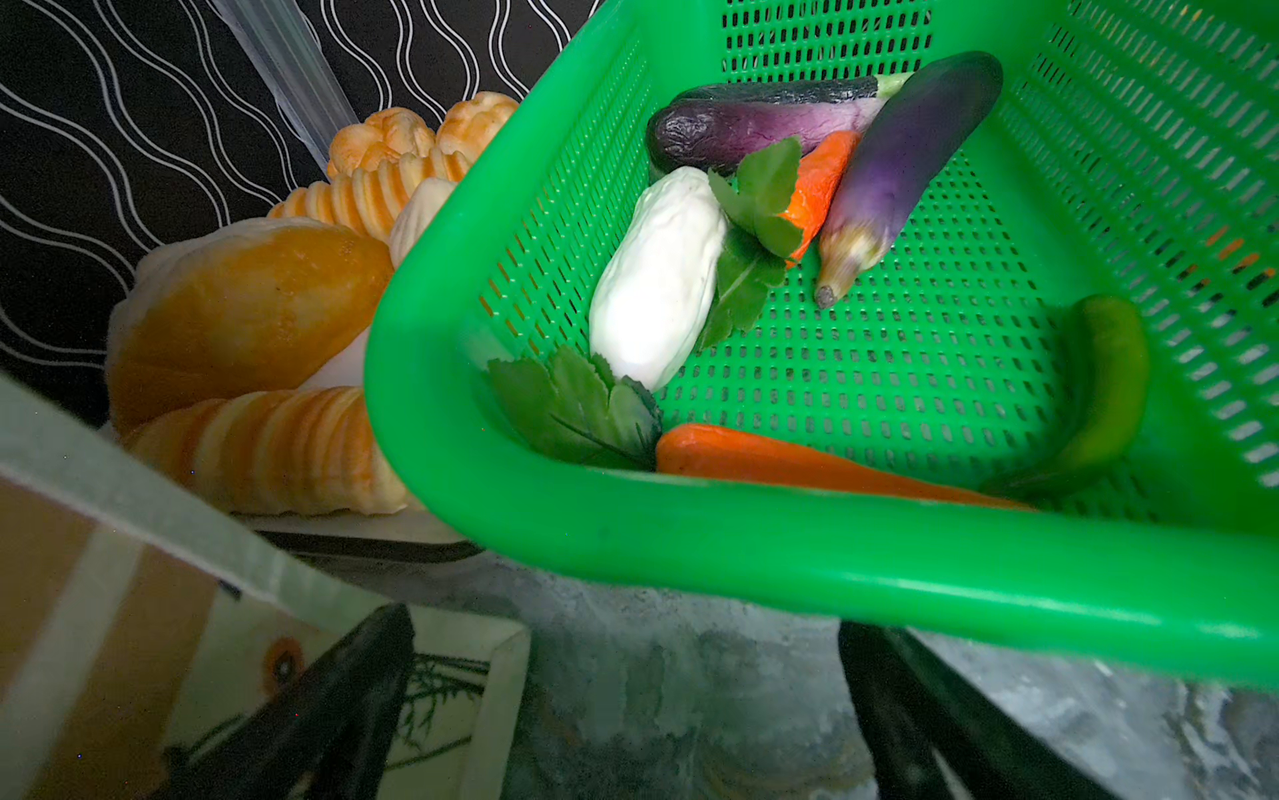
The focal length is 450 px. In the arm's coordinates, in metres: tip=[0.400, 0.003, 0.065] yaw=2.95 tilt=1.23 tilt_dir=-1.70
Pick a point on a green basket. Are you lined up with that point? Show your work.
Green basket: pixel (761, 554)
Spot straight below the gripper: (624, 632)
Offset right in the picture ≈ 0.026 m
Offset up in the picture ≈ -0.002 m
Picture right, in the arm's axes = (cos(yaw), sin(yaw)) = (cos(2.95), sin(2.95)) = (-0.982, 0.190)
Picture up, in the arm's axes = (-sin(yaw), cos(yaw)) = (-0.190, -0.982)
Move = offset right × picture right + offset up × picture up = 0.026 × (-0.982, 0.190) + (-0.002) × (-0.190, -0.982) = (-0.025, 0.007) m
Target = tip + move = (0.400, 0.003) + (-0.025, 0.007) = (0.375, 0.010) m
Length of the move = √((-0.025)² + 0.007²) = 0.026 m
Lined up (within 0.02 m)? 0.026 ≥ 0.02, so no
